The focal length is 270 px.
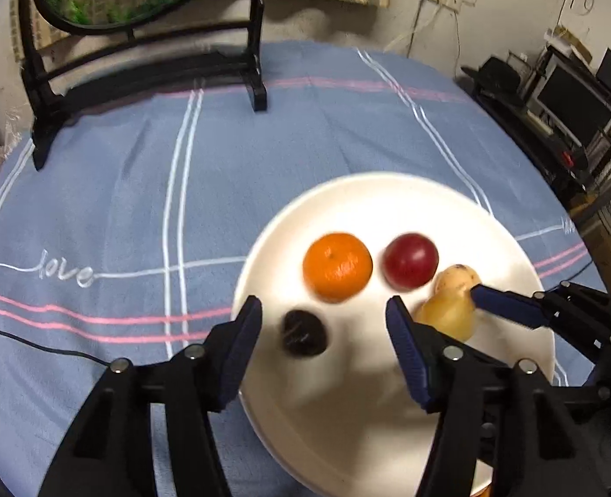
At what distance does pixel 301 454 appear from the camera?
112mm

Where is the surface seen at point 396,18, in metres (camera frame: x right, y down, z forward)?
(0.339, -0.889, 0.714)

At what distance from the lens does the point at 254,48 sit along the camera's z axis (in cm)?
28.1

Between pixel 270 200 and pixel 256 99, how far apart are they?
16.3 centimetres

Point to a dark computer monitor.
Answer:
[571,99]

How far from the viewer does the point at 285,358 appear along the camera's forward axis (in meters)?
0.153

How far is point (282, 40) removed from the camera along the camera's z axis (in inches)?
30.32

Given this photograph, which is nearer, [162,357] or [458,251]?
[162,357]

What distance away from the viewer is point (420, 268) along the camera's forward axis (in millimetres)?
166

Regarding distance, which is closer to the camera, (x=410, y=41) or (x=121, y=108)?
(x=121, y=108)

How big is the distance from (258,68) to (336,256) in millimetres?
285

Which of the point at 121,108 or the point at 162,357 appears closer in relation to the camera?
the point at 162,357

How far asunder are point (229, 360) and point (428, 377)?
63 millimetres

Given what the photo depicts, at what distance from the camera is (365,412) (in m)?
0.144

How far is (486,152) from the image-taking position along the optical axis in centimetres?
30.4

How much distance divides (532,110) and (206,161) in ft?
5.289

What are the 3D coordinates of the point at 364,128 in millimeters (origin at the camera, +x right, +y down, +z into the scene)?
(70, -143, 294)

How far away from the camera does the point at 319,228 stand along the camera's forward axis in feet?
0.635
